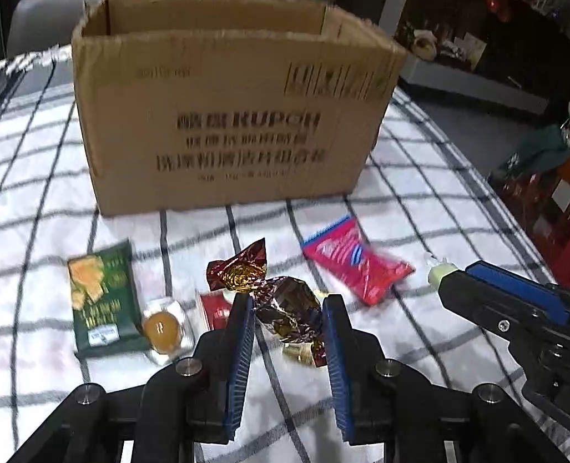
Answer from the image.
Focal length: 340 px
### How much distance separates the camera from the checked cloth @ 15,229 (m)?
0.229

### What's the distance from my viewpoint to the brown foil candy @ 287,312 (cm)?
11.5

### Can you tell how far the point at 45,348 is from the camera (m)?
0.179

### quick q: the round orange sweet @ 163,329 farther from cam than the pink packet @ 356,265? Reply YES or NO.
NO.

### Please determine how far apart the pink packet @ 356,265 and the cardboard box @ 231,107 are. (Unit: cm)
14.3

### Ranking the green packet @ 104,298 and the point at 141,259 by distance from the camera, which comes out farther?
point at 141,259

